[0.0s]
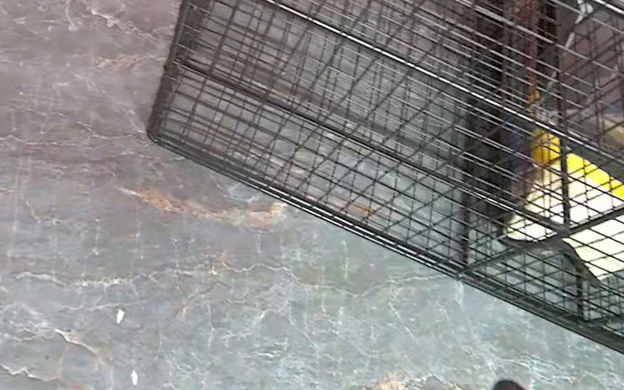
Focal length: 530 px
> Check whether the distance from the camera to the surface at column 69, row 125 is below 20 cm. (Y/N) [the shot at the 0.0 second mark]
N
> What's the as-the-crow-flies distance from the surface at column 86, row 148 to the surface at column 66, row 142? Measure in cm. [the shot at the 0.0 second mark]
1.2 cm
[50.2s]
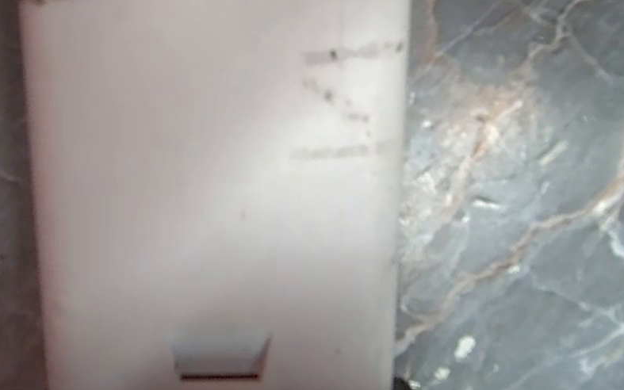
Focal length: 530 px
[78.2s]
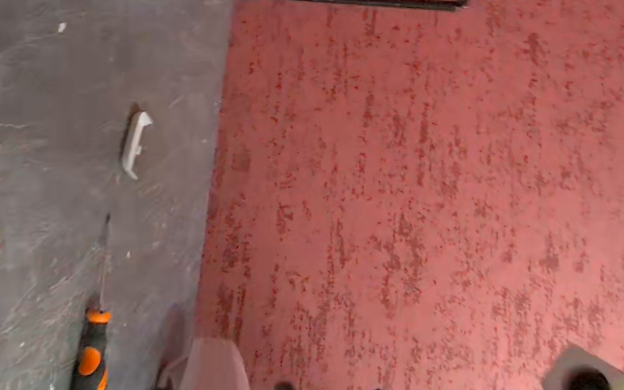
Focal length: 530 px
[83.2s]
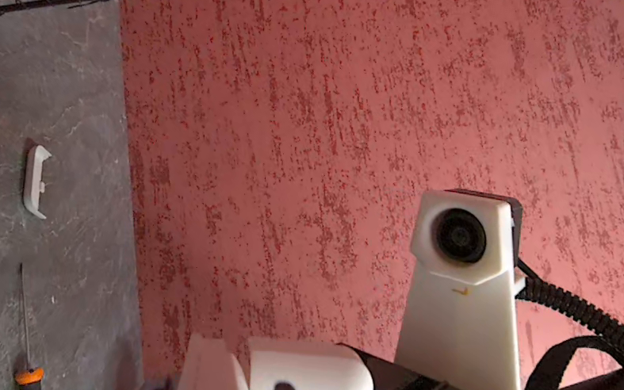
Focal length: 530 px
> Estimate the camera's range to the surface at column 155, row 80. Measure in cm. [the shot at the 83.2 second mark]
79.6 cm
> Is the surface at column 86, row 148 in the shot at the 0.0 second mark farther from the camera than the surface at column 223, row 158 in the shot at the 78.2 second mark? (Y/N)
N
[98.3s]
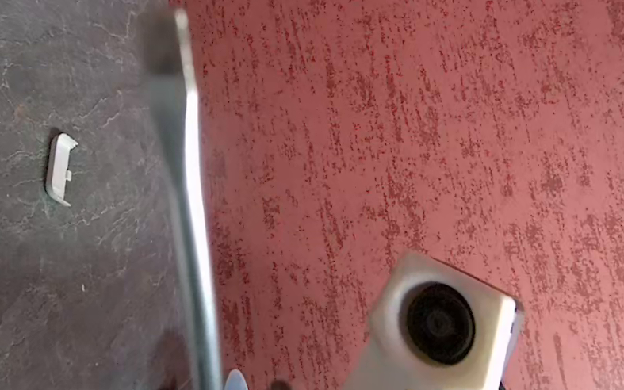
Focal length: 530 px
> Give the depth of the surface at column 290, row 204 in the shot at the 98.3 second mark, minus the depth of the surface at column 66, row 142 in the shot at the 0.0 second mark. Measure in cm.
48.5 cm
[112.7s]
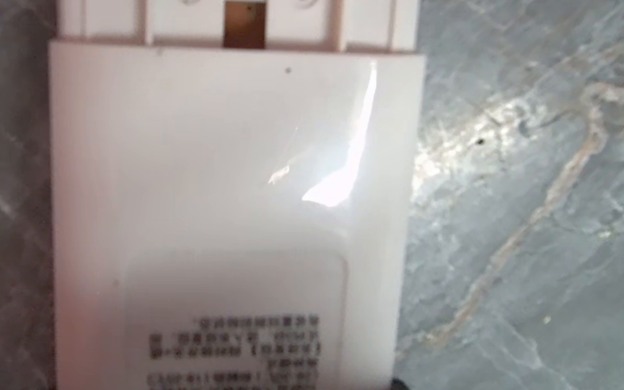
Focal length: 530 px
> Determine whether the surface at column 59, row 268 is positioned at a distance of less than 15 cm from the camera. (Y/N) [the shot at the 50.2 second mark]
Y
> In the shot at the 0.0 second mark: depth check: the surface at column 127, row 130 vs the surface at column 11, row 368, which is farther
the surface at column 127, row 130
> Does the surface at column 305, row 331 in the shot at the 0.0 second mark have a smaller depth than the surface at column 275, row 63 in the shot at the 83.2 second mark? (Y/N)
Y
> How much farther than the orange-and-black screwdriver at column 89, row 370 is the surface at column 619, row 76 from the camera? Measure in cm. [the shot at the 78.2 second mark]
39.5 cm
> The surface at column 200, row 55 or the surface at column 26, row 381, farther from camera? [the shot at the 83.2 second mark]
the surface at column 200, row 55
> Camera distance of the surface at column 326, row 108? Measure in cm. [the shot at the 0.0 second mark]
37.9 cm
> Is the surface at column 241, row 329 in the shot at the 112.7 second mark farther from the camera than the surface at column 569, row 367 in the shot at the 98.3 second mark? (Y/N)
N
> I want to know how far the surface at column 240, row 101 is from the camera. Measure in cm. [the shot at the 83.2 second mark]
80.6 cm
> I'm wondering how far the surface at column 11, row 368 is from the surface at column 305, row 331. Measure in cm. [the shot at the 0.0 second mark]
15.6 cm
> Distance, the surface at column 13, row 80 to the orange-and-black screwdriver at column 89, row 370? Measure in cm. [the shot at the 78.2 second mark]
23.0 cm
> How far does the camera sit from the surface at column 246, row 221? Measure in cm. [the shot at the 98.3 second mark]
79.0 cm
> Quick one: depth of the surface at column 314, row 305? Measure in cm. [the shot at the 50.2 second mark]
8.0 cm
